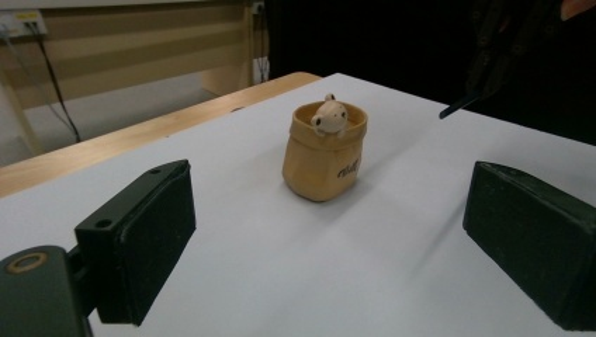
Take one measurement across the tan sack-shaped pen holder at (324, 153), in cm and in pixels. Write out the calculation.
Actual size: about 7.4 cm
Edge pixels: (287, 143), (360, 157)
Size in the image = sqrt((360 - 287)^2 + (157 - 143)^2) = 74 px
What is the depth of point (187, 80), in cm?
246.5
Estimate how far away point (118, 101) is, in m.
2.080
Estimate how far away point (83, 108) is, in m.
1.974
